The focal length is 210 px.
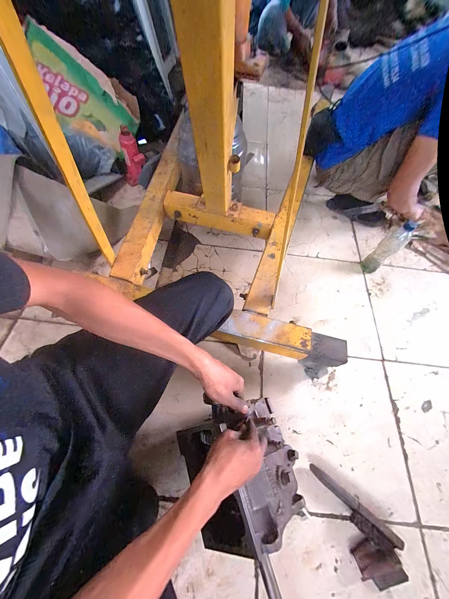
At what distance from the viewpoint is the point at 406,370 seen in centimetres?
69.5

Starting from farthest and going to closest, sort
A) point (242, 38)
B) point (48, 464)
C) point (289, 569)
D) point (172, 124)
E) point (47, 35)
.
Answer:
1. point (172, 124)
2. point (47, 35)
3. point (289, 569)
4. point (242, 38)
5. point (48, 464)

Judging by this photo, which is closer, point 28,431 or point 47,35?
point 28,431

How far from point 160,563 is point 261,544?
7.41 inches

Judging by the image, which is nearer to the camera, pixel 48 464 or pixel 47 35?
pixel 48 464

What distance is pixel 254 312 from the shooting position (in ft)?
1.914

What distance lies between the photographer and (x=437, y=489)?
21.94 inches

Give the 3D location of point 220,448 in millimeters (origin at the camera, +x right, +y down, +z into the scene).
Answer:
(-6, 228, 324)

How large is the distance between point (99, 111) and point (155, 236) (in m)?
0.621

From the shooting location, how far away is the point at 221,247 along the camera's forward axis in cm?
87.7

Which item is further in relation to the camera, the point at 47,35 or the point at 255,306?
the point at 47,35

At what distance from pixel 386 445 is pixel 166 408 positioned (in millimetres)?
624

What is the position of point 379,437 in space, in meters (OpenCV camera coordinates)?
(0.436, 0.387, 0.597)

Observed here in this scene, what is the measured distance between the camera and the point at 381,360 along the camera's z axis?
0.706m

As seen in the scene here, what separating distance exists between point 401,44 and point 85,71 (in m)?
1.069

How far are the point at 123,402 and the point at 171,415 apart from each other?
0.254 meters

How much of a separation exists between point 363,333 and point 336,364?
0.261 metres

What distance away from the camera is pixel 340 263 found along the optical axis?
2.889ft

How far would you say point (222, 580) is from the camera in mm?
460

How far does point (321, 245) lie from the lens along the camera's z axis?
90.8cm

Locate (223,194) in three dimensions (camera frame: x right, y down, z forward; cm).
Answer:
(-0.4, -32.2, 65.1)

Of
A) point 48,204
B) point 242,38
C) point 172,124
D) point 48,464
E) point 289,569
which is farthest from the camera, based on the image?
point 172,124

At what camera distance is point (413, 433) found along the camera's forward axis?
61.0 centimetres
